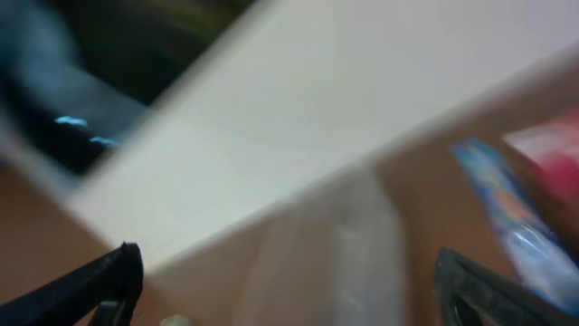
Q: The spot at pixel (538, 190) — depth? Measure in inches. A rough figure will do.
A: Somewhere near 12 inches.
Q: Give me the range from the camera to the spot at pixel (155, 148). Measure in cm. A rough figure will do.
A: Roughly 75 centimeters from the viewpoint.
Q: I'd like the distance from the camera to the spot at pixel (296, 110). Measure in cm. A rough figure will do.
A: The depth is 59 centimeters.
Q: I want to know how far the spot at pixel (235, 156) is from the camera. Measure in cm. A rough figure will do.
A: The spot at pixel (235, 156) sits about 69 centimeters away.
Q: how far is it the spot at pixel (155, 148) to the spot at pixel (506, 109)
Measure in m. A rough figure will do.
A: Approximately 0.74 meters.
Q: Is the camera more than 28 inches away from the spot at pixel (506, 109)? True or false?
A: false
